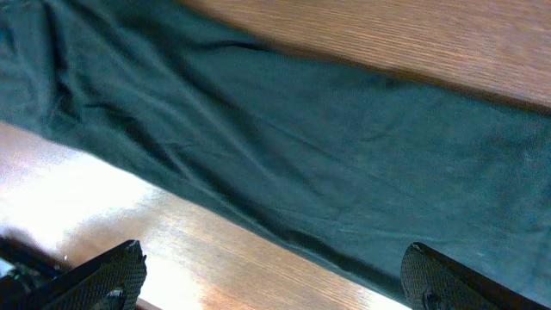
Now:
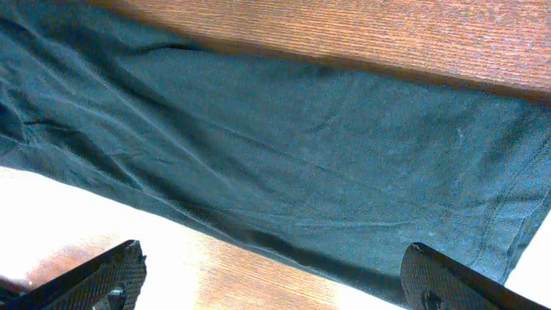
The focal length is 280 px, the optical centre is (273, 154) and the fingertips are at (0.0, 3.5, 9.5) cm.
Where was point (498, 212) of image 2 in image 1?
out of view
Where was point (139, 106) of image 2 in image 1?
[199, 99]
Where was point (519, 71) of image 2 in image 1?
out of view
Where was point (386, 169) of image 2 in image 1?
[442, 185]
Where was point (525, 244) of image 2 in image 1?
out of view
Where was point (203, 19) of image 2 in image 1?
[272, 22]
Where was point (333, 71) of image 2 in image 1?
[400, 83]
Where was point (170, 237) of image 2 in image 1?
[208, 228]
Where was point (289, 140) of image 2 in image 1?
[345, 147]
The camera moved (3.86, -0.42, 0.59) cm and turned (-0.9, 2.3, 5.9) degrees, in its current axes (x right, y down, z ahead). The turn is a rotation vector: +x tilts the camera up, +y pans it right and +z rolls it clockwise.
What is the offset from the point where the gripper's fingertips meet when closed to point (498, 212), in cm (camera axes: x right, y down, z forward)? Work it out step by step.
Match in image 1: out of view, so can't triangulate
Depth ≈ 21.1 cm
Right of the camera ≈ 17.2 cm
Down from the camera ≈ 4.4 cm
Offset = (right, down, depth) - fingertips = (17.2, 4.4, 21.1) - (0.0, 3.5, 9.5) = (17.2, 0.9, 11.6) cm
If I closed now, would that point be between the fingertips? no
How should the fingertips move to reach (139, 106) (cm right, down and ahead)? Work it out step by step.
Match in image 1: (199, 99)
Lens distortion: small
Without the rotation = (199, 99) rotated by (0.9, -2.3, -5.9) degrees = (181, 102)
Shift in x = 181 - 139 = 42 px
Pixels from centre = 181 - 273 = -92 px
Depth = (focal length × move right - pixels from centre × move ahead) / shift = (280 × 3.86 - (-92) × 0.59) / 42 = (1080.8 - (-54.28)) / 42 = 1135.08 / 42 = 27.0 cm
Right of the camera = (x - centre x) × depth / focal length = (139 - 273) × 27.0 / 280 = -12.9 cm
Down from the camera = (y - centre y) × depth / focal length = (106 - 154) × 27.0 / 280 = -4.6 cm
Offset = (right, down, depth) - fingertips = (-12.9, -4.6, 27.0) - (0.0, 3.5, 9.5) = (-12.9, -8.1, 17.5) cm
If I closed now, would that point be between the fingertips? no
